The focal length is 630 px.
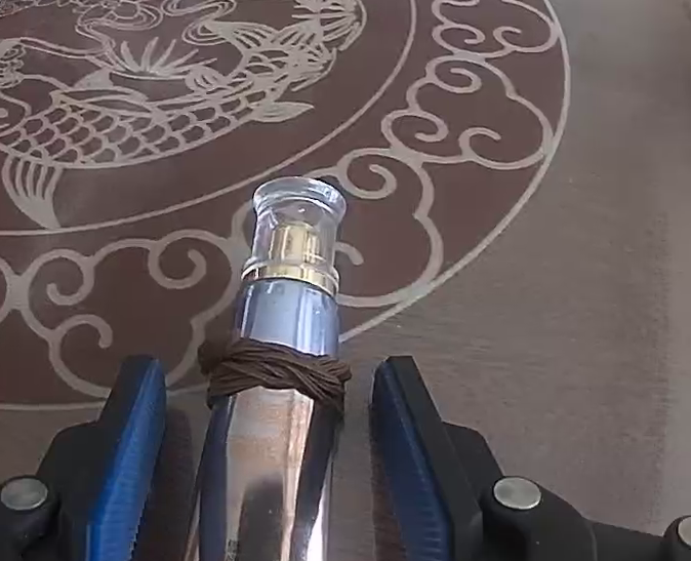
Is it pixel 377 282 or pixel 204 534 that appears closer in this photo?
pixel 204 534

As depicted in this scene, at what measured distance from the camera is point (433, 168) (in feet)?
0.55

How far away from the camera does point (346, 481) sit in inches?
4.81

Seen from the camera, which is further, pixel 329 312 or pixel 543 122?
pixel 543 122

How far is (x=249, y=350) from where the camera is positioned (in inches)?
4.39

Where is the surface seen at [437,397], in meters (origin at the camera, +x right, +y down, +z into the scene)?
(0.020, 0.025, 0.133)

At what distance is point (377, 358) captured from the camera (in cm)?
13.7

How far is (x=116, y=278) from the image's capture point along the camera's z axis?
146mm

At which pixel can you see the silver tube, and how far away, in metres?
(263, 555), 0.092 metres

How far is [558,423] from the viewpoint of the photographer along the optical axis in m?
0.13

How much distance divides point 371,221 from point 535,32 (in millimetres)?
107

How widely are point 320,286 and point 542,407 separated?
56 mm

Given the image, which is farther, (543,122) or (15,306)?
(543,122)

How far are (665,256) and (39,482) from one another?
0.15 metres

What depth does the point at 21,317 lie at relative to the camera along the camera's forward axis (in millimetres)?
138

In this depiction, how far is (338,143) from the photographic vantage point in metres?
0.17

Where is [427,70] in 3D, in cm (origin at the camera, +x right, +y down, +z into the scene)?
(2.7, -6.6, 19.2)

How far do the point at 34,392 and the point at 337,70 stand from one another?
0.427ft
